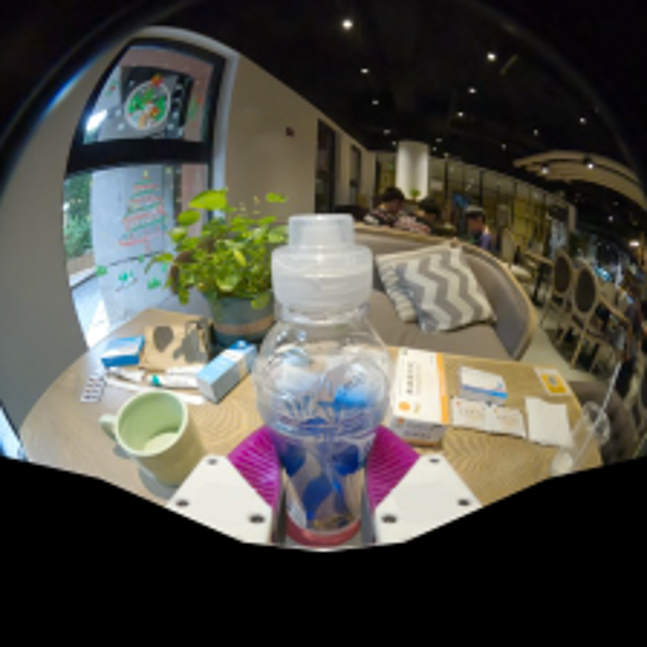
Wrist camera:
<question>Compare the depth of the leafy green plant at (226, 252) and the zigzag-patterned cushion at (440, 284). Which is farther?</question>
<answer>That's the zigzag-patterned cushion.</answer>
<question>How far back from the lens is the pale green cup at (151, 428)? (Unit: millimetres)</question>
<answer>Looks like 251 mm.</answer>
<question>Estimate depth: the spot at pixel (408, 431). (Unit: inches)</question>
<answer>Roughly 11.3 in from the viewpoint.</answer>
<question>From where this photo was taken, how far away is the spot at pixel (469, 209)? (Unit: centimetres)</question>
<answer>Somewhere near 200.8 cm.</answer>
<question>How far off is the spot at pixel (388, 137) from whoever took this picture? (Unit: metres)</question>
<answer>It's 4.073 m away.</answer>
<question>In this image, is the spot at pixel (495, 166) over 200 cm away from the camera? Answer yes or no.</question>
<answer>yes</answer>
